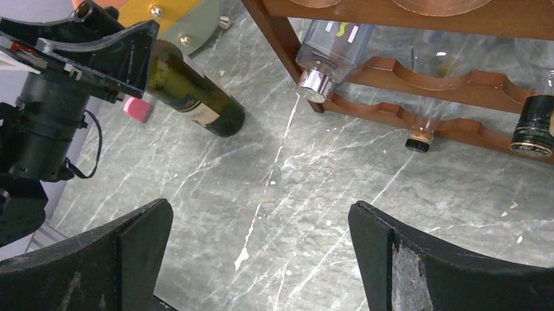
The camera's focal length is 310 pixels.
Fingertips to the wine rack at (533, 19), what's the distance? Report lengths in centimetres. 20.7cm
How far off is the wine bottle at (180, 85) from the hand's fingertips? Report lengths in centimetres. 32.3cm
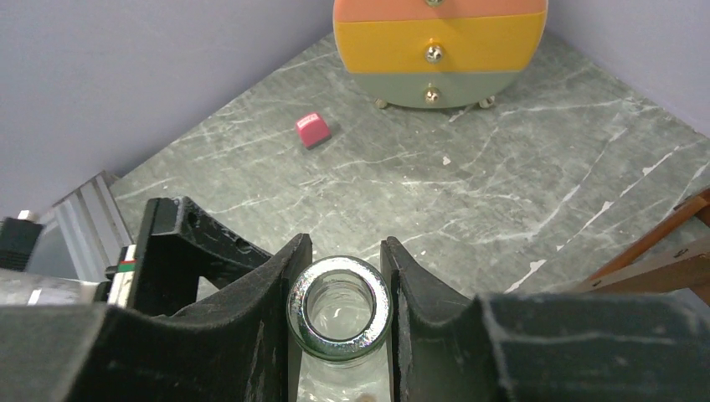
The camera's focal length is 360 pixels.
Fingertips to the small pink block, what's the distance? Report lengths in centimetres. 39.1cm
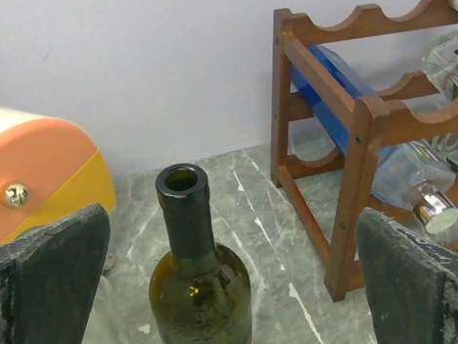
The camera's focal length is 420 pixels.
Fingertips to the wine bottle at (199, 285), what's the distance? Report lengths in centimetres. 14.4cm
